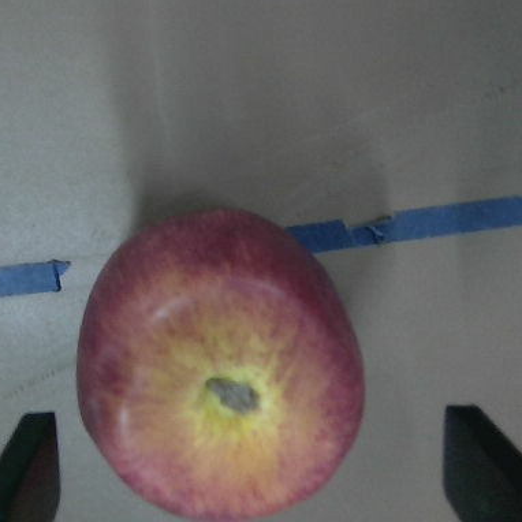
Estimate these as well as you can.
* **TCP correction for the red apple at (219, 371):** Left: 0.01 m, up: 0.02 m.
